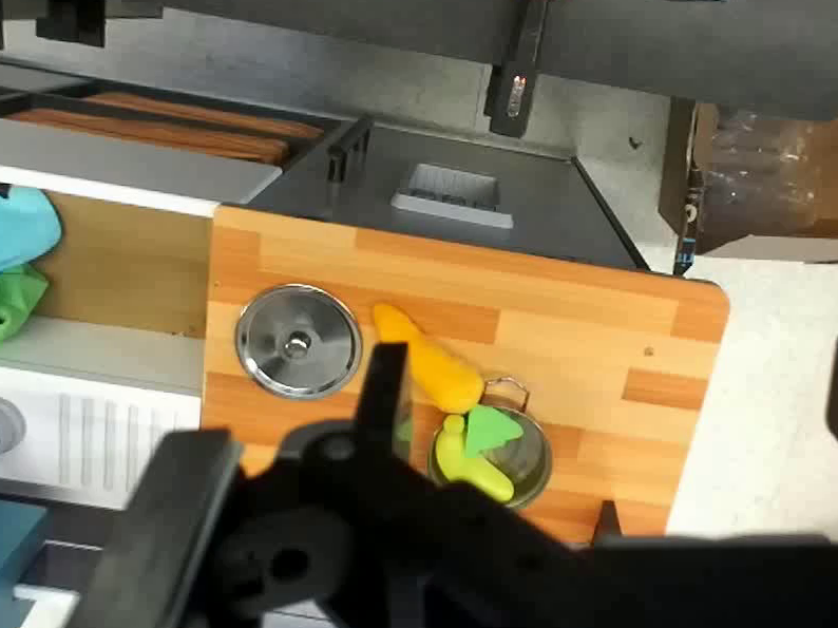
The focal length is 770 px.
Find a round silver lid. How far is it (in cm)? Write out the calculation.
Pixel: (298, 335)
Endpoints: (236, 341), (361, 341)
Size in the image = 361 - 236 = 125 px
Physical size ~ 9.5 cm
Depth = focal length * physical size / size in the image = 770 * 9.5 / 125 = 58.5 cm
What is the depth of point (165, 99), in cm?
102.4
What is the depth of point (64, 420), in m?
0.64
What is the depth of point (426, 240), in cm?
57.3
